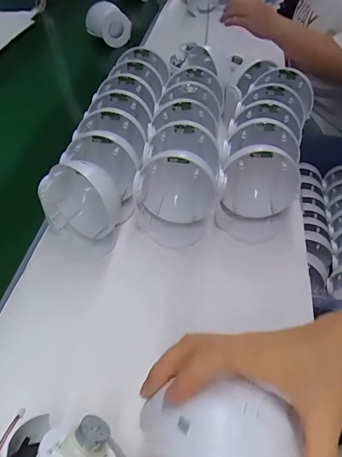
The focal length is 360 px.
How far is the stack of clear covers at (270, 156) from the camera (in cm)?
56.9
